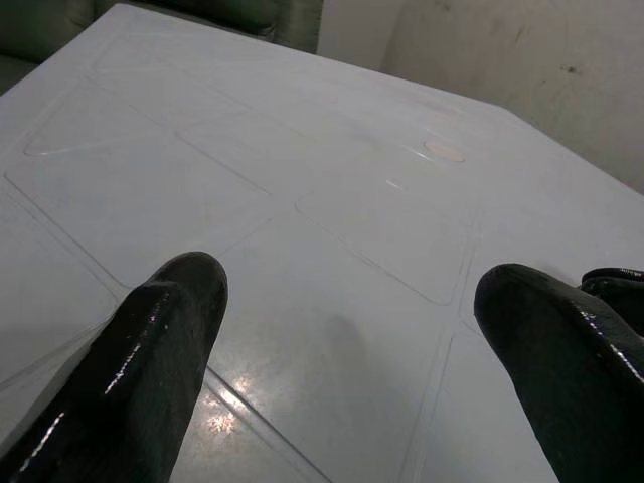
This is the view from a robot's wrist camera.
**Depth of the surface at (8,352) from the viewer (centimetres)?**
11.5

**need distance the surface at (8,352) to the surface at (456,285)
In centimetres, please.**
19.2

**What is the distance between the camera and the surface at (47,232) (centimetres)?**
16.0

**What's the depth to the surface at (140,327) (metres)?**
0.065

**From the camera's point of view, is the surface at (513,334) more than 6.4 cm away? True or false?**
true

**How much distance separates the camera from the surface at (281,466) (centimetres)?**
11.4

